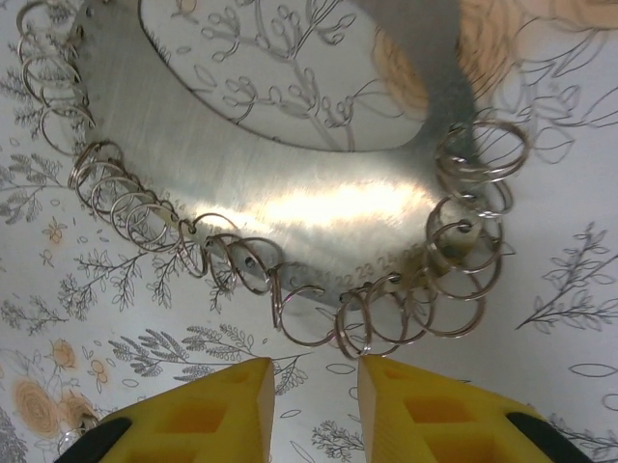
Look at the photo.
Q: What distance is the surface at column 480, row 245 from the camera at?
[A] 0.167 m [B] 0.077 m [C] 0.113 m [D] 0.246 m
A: [C]
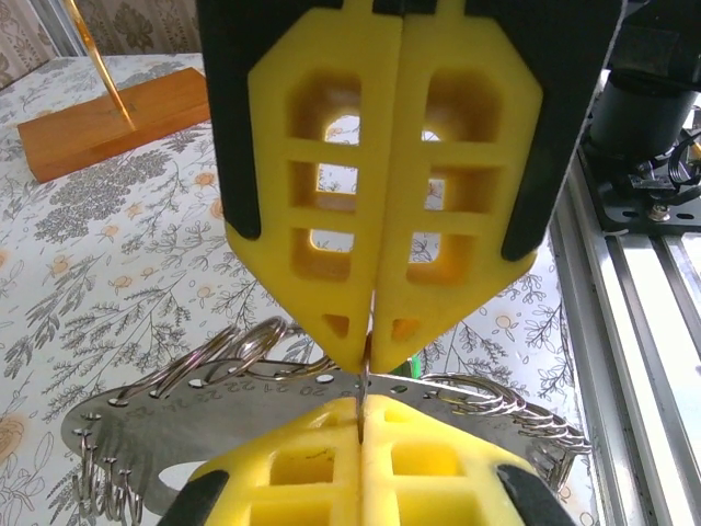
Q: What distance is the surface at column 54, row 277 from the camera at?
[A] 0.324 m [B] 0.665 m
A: [A]
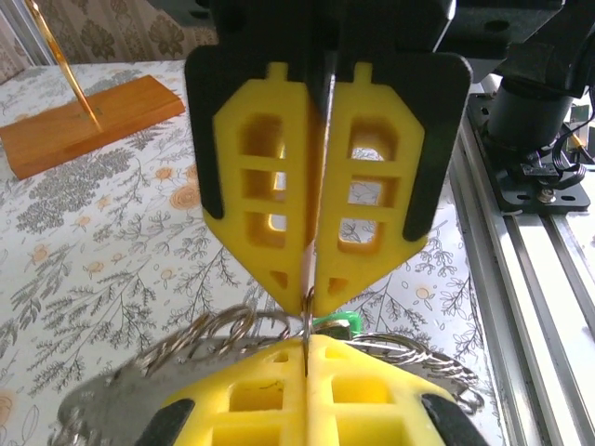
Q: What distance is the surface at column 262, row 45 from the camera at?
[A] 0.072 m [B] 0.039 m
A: [A]
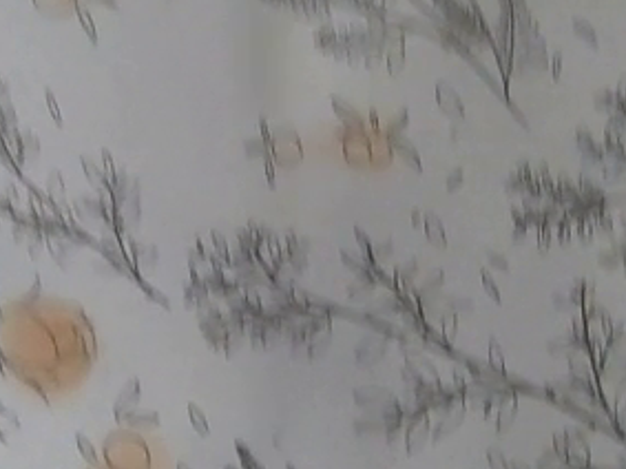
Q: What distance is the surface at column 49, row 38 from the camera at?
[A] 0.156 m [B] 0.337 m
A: [A]
